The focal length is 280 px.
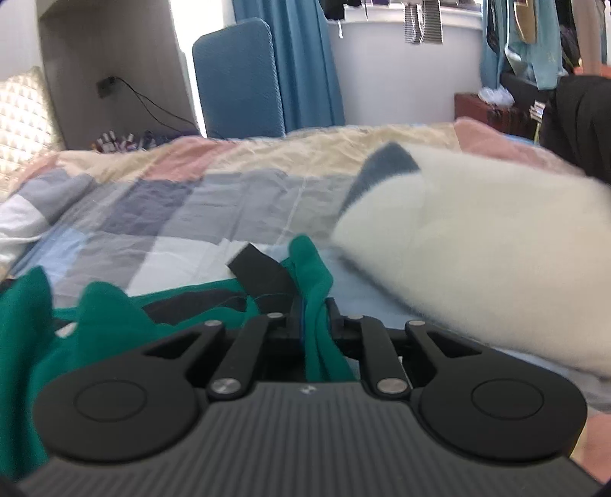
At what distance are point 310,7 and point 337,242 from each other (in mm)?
1817

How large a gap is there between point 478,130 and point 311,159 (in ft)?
0.932

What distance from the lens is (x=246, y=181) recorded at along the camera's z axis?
1.299 feet

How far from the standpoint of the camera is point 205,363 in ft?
0.228

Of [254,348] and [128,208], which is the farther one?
[128,208]

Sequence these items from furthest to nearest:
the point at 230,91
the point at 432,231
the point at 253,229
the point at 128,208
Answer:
the point at 230,91
the point at 128,208
the point at 253,229
the point at 432,231

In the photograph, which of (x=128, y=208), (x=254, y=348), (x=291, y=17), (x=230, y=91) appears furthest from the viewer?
(x=291, y=17)

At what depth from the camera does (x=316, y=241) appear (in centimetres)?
26.8

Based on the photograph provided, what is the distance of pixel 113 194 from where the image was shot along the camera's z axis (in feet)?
1.516

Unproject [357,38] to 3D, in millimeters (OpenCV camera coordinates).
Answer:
(333, -1468, 1670)

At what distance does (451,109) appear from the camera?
74.65 inches

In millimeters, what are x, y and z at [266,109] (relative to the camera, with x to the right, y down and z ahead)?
(-176, -511, 1015)

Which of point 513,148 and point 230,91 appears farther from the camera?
point 230,91

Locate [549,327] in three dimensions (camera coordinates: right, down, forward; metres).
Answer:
(0.160, 0.059, 0.135)

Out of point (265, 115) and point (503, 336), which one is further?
point (265, 115)

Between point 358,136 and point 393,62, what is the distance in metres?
1.801

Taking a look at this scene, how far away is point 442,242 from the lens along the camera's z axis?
0.641 feet

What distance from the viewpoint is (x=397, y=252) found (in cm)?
20.6

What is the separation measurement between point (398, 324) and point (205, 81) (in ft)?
3.901

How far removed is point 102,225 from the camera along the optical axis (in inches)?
15.17

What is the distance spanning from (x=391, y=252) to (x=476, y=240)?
68mm

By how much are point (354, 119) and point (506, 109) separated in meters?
1.144

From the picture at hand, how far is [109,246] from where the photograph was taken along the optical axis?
33.4 centimetres
